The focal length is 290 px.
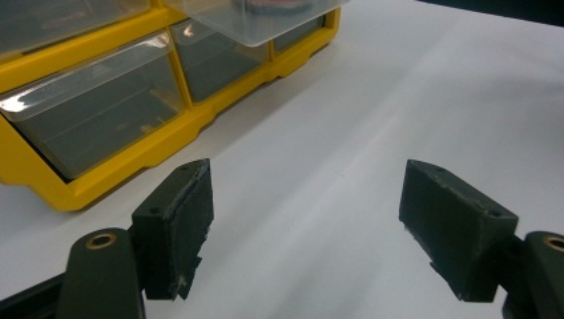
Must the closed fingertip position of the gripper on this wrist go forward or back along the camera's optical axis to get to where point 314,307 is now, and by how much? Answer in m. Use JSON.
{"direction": "forward", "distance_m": 0.076}

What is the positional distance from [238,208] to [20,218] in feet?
0.591

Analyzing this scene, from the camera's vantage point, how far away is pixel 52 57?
17.8cm

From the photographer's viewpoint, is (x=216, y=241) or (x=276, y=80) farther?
(x=276, y=80)

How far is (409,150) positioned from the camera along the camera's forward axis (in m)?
0.281

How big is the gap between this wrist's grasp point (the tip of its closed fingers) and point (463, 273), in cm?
5.9

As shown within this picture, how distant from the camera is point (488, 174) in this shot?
0.856 feet

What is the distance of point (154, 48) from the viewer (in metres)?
0.222

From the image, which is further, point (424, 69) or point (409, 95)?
point (424, 69)

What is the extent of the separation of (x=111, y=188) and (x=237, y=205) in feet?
0.381

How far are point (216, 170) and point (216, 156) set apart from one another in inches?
0.72

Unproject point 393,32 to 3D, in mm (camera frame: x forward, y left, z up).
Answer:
(450, -174, 199)

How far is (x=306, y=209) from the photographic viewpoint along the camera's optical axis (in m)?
0.240

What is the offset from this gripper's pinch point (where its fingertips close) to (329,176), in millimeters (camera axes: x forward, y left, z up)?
(149, -33, -7)

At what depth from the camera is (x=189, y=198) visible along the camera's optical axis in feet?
0.259

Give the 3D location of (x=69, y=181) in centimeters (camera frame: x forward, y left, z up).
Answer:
(23.0, 17.1, -1.7)

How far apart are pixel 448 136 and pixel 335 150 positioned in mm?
120

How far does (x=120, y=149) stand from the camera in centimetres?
25.0

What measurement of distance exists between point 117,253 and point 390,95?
340 mm

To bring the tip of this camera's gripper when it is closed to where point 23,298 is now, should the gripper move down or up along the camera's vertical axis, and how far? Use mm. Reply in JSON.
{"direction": "down", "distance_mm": 20}

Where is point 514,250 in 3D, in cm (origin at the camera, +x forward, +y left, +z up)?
(6.7, -5.4, -2.1)

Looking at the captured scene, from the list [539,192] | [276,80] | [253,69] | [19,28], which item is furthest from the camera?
[276,80]

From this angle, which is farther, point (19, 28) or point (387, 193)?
point (387, 193)

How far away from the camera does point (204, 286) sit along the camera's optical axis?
199 millimetres

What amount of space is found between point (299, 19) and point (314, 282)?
0.595 ft

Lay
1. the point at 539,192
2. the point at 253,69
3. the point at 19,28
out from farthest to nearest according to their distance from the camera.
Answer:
the point at 253,69
the point at 539,192
the point at 19,28

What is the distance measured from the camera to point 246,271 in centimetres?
20.6
